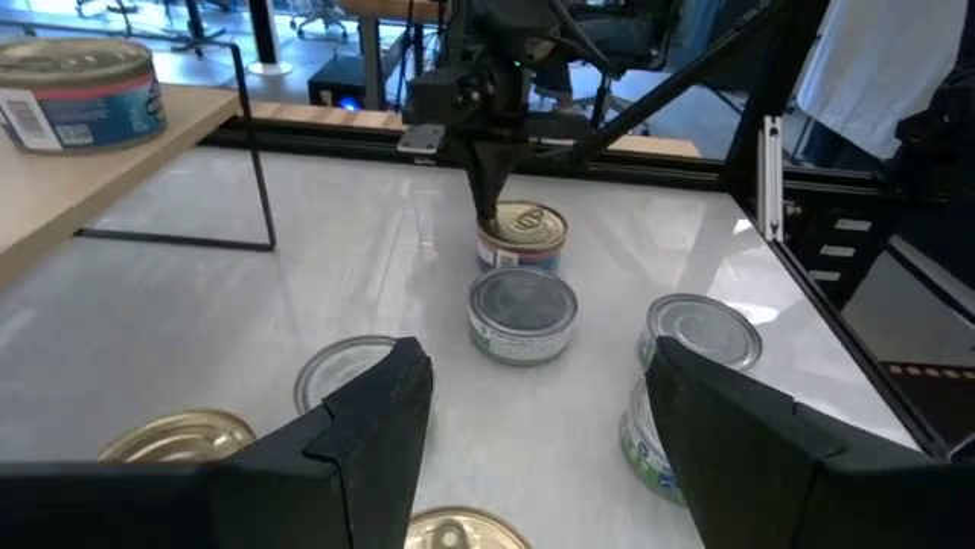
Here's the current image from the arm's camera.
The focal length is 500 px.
the silver-lidded tin seen at (523, 299) - width = 8.0 cm
the blue-labelled tin seen at (523, 237) width = 8.0 cm
